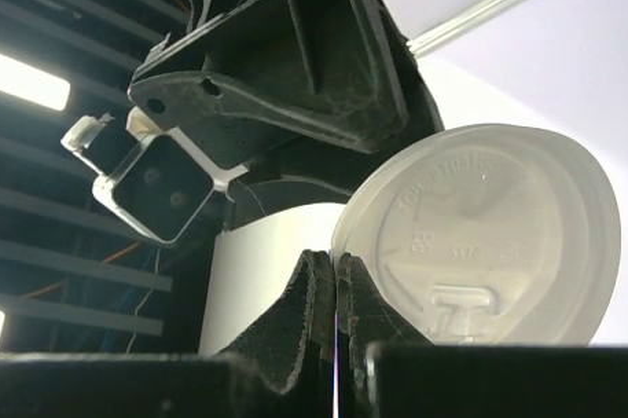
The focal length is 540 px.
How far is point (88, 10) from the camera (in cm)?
309.7
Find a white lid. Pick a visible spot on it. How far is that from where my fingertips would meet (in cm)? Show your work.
Where the fingertips would meet: at (335, 263), depth: about 14.9 cm
White lid: at (485, 231), depth: about 16.7 cm
Forward = object depth - fingertip depth = 16.7 - 14.9 = 1.8 cm
Right of the fingertips: about 4.6 cm
Down from the fingertips: about -0.7 cm
Total distance = sqrt(forward^2 + right^2 + down^2) = sqrt(1.8^2 + 4.6^2 + (-0.7)^2) = 5.0 cm
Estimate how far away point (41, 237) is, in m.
2.813
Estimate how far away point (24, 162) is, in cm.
281.4
